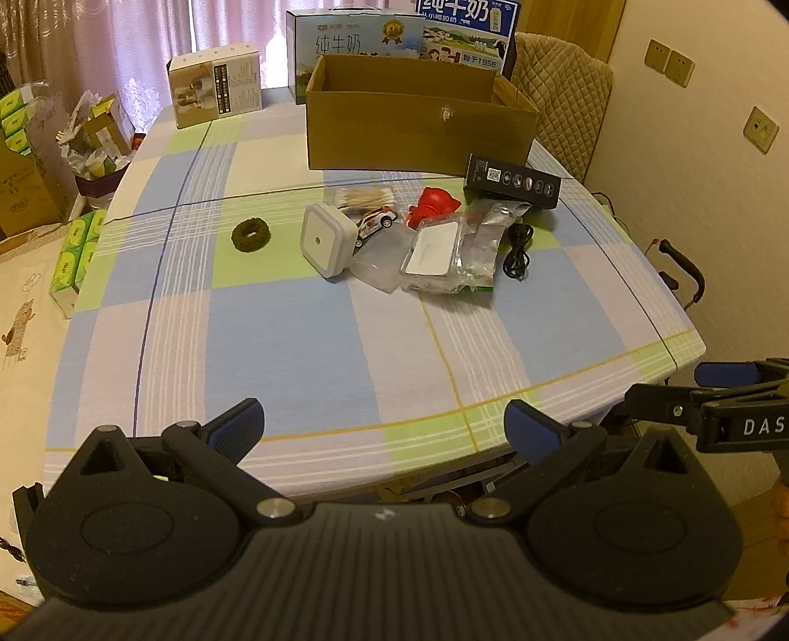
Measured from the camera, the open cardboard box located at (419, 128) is 459 mm away.
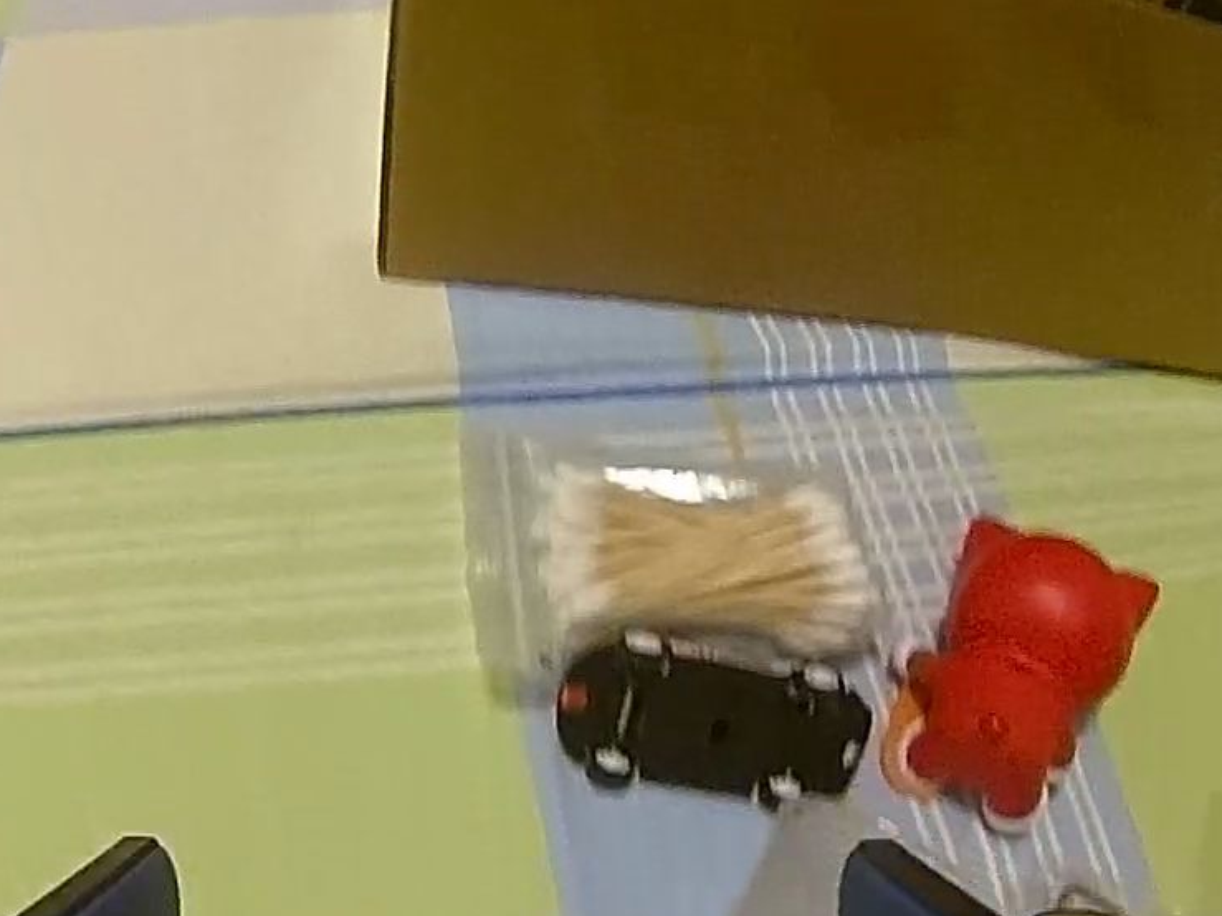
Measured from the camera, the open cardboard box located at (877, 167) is 288 mm away.
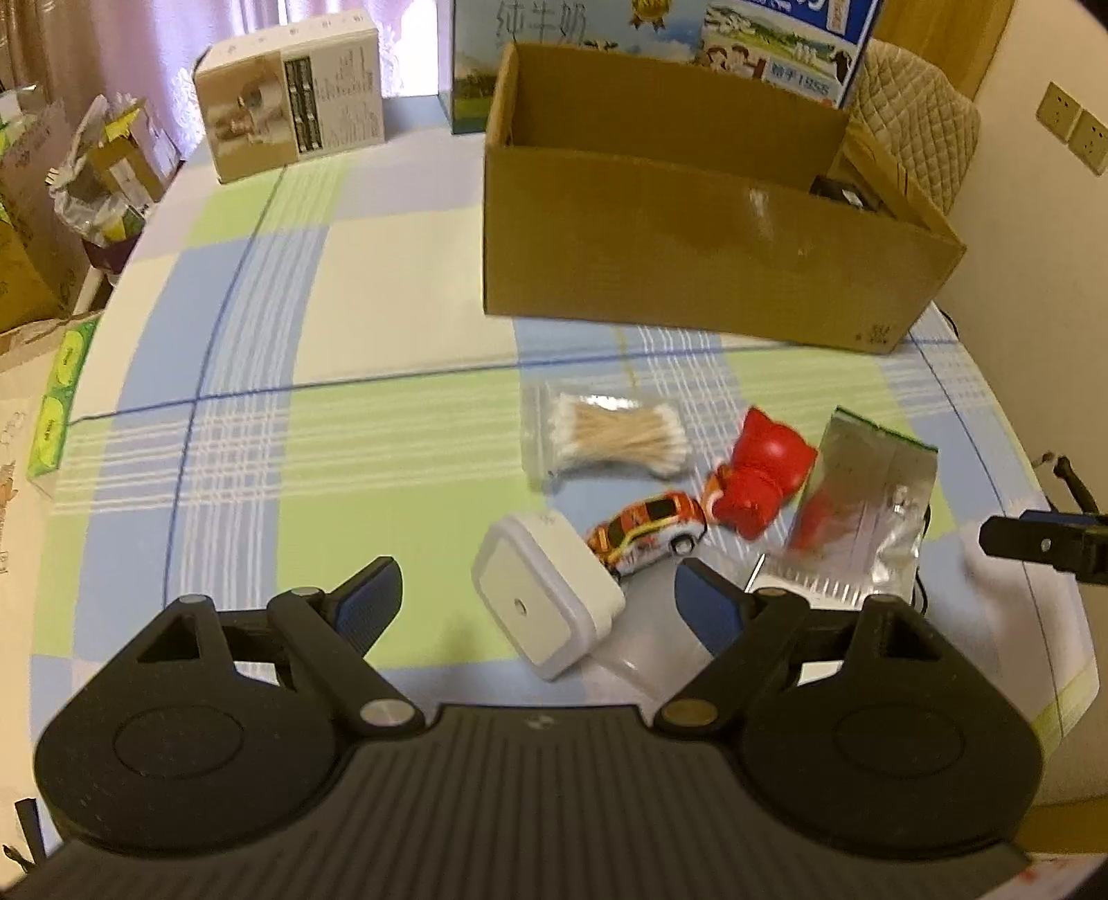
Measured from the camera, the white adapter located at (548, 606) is 189 mm away.
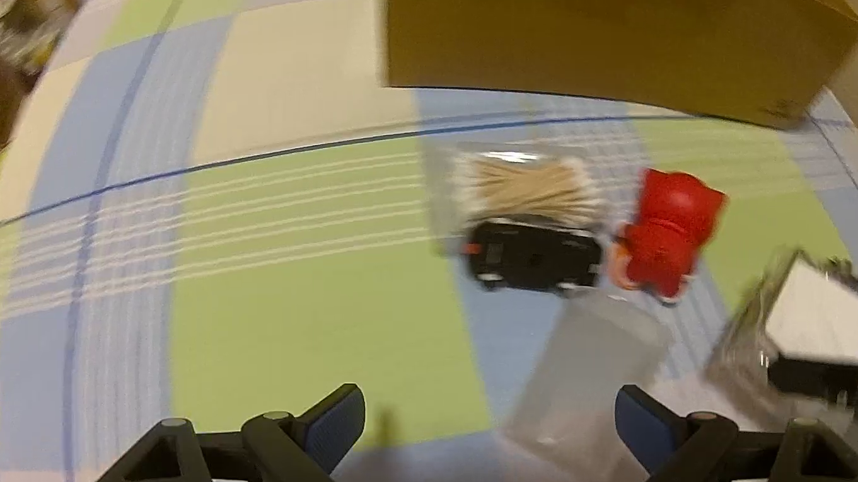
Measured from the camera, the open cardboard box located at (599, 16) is 236 mm away.
